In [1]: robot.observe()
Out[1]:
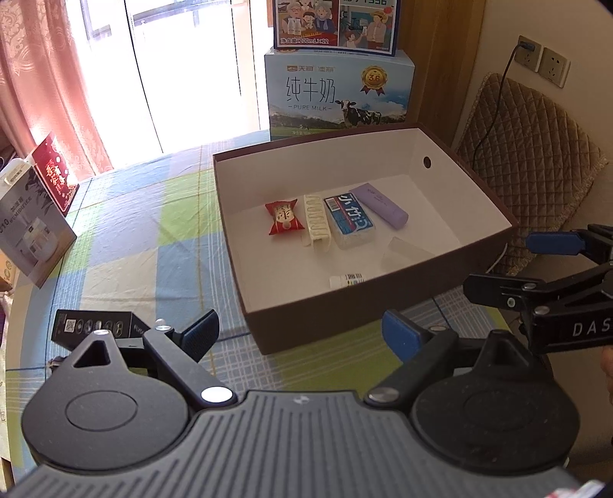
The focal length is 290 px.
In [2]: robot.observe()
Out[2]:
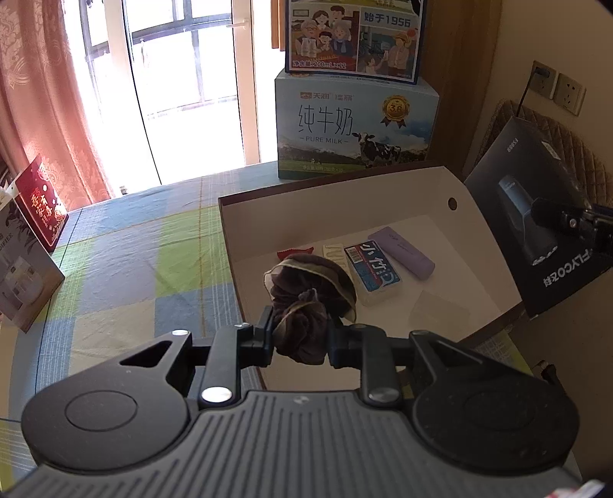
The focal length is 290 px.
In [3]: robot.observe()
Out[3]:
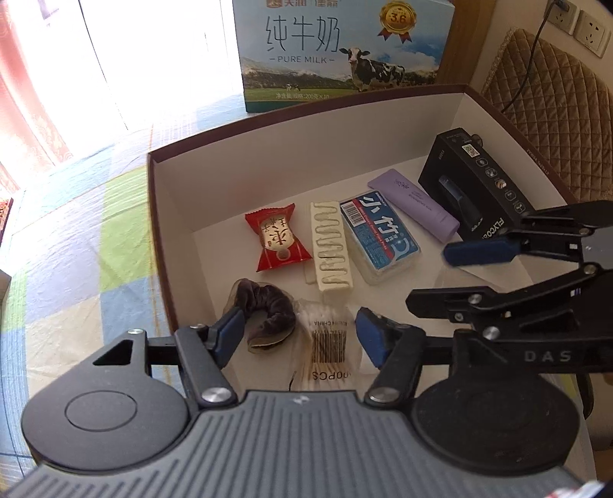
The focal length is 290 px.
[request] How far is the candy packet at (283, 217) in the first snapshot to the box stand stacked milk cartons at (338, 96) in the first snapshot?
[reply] I get 10.5 in.
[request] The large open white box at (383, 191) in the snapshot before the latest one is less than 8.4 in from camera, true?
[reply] No
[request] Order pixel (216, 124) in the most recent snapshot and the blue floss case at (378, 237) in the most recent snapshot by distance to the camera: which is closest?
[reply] That's the blue floss case at (378, 237) in the most recent snapshot.
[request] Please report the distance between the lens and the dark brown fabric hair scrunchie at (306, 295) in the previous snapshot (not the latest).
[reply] 5.0 in from the camera.
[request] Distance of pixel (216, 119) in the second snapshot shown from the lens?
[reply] I'd say 57.3 in.
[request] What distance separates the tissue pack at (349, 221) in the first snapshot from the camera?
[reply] It's about 15.8 in away.
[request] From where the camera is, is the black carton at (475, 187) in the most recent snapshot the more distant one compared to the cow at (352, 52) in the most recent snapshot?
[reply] No
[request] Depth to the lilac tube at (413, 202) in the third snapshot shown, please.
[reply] 11.3 in.
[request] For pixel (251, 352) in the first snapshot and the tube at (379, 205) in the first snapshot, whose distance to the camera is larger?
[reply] The tube at (379, 205) in the first snapshot is the farther one.
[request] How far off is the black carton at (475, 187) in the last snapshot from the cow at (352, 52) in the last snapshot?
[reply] Looks like 8.9 in.
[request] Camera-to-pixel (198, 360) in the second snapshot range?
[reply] Looks like 3.7 in.
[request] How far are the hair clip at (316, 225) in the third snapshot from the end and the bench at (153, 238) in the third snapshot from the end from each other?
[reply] Close to 10.6 in.
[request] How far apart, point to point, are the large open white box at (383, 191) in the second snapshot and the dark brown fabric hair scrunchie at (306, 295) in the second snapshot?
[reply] approx 12.2 in
